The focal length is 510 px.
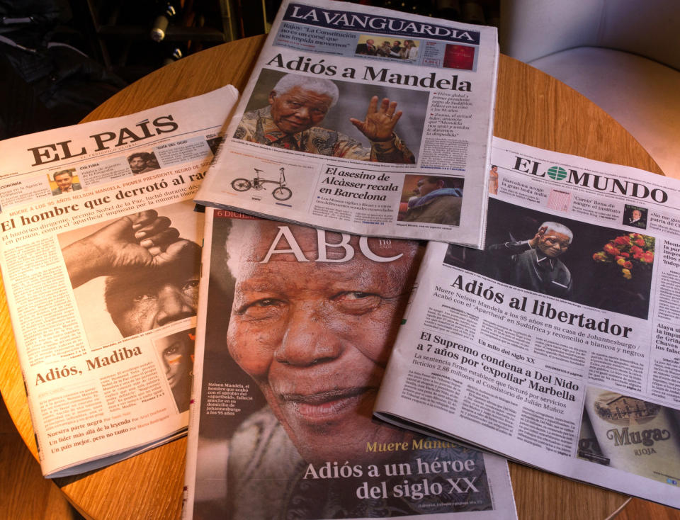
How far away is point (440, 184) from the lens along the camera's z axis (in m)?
0.60

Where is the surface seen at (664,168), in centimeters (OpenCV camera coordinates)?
(51, -14, 81)

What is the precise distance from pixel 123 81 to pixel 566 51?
1023 mm

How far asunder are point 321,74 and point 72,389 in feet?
1.58

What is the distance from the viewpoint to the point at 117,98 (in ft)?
2.32

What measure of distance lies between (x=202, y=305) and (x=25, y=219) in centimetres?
25

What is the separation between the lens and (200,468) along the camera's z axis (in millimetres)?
438

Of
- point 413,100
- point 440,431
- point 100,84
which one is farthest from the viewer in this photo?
point 100,84

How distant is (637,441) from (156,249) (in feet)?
1.65

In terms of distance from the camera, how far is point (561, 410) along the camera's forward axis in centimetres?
46

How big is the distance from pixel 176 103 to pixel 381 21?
0.31 m

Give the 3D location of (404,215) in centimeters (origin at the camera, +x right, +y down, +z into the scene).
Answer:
(7, -5, 58)

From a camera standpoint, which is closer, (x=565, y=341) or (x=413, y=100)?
(x=565, y=341)

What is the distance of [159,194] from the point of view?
0.61 metres

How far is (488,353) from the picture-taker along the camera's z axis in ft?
1.60

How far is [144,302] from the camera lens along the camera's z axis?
53 centimetres

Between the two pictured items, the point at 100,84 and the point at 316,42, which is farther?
the point at 100,84

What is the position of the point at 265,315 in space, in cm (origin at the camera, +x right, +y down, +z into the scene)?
(-7, 5, 51)

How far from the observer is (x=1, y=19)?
1.10 meters

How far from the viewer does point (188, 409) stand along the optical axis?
18.7 inches

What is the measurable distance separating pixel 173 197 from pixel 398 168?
0.27 meters

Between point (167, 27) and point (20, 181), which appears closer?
point (20, 181)

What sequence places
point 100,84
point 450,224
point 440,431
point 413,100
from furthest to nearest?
point 100,84, point 413,100, point 450,224, point 440,431
